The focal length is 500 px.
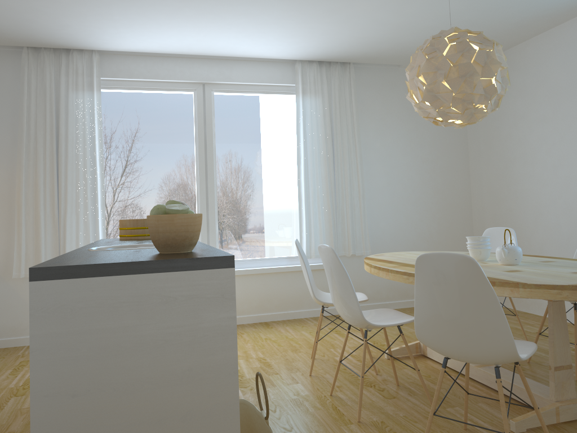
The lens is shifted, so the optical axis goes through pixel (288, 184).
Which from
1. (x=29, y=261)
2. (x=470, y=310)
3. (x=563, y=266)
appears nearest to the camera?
(x=470, y=310)

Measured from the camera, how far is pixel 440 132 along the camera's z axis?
19.0 feet

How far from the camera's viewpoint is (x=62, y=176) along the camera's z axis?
4.56m

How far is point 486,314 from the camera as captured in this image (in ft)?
6.28

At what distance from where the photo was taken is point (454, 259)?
1.94 metres

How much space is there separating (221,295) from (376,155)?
13.7ft

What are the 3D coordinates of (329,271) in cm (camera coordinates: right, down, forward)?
(23, 48, 277)

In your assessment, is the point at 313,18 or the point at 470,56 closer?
the point at 470,56

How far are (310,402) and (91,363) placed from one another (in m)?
1.71

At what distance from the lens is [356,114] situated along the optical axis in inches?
214

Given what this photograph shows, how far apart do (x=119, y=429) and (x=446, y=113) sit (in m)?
2.47

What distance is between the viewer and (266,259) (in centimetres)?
520

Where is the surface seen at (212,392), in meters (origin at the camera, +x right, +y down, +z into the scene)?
(-0.24, 0.65, 1.56)

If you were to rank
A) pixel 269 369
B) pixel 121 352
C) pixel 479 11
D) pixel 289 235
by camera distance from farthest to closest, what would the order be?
pixel 289 235 → pixel 479 11 → pixel 269 369 → pixel 121 352

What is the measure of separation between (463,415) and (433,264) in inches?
43.4

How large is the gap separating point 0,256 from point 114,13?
240 cm

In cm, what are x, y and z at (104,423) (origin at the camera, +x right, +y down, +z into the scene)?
(-54, 70, 147)

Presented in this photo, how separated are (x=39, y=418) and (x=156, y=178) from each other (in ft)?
12.1

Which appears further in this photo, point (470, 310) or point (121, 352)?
point (470, 310)

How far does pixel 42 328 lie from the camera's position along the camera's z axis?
56.8 inches

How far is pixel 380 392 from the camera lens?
296 cm

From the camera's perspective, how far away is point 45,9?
3.78 meters

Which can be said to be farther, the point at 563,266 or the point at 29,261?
the point at 29,261
